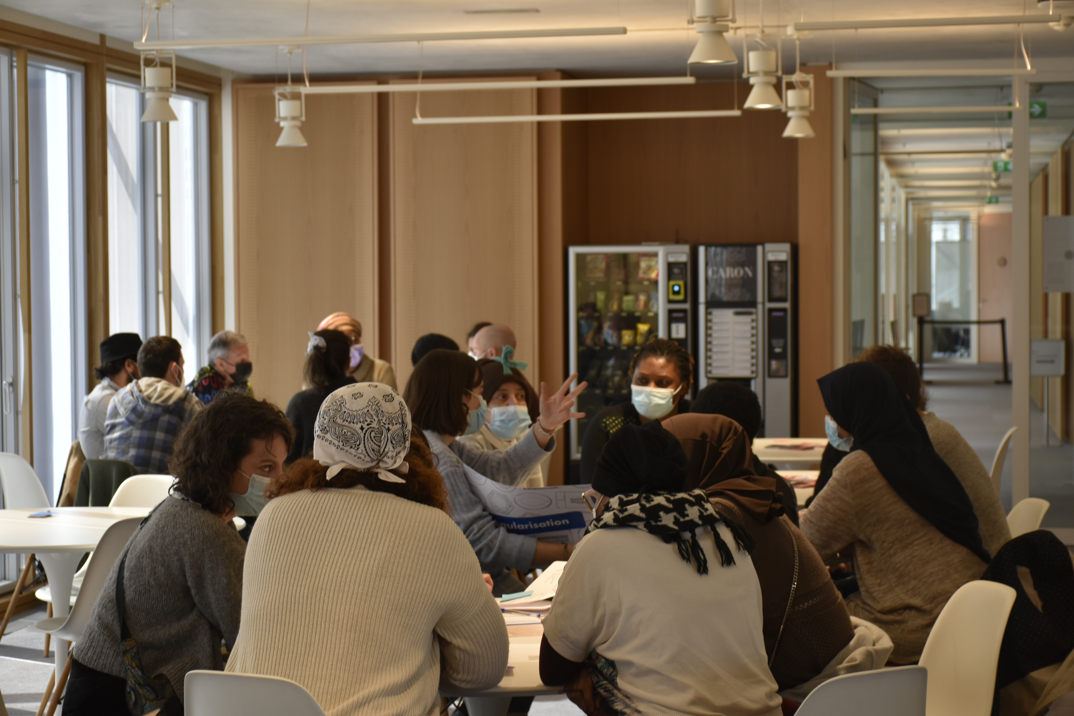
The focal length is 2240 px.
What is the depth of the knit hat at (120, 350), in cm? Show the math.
Opposite edges: (99, 350), (142, 343)
True size ≈ 18.8 cm
Apparent size = sqrt((142 - 99)^2 + (350 - 343)^2) = 44 px
Depth = focal length * true size / apparent size = 2240 * 18.8 / 44 = 957.1 cm
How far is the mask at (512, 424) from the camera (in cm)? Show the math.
Opposite edges: (487, 423), (531, 423)
True size ≈ 13.1 cm
Apparent size = 531 - 487 = 44 px
Depth = focal length * true size / apparent size = 2240 * 13.1 / 44 = 666.9 cm
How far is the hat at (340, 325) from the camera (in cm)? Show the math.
Opposite edges: (319, 322), (361, 336)
True size ≈ 19.5 cm
Apparent size = sqrt((361 - 319)^2 + (336 - 322)^2) = 44 px
Depth = focal length * true size / apparent size = 2240 * 19.5 / 44 = 992.7 cm
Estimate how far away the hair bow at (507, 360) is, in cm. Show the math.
Opposite edges: (503, 345), (525, 369)
True size ≈ 9.4 cm
Apparent size = sqrt((525 - 503)^2 + (369 - 345)^2) = 33 px
Depth = focal length * true size / apparent size = 2240 * 9.4 / 33 = 638.1 cm
